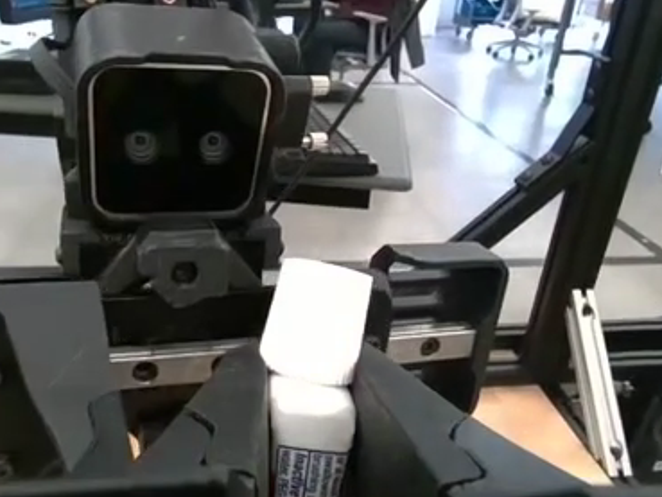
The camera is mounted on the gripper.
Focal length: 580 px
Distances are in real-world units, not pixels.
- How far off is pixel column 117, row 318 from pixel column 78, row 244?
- ~2.2 centimeters.
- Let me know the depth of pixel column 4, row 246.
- ~240.0 centimeters.
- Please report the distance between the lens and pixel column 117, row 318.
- ~14.1 centimeters.
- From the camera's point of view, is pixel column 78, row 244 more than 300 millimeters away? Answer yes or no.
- No.
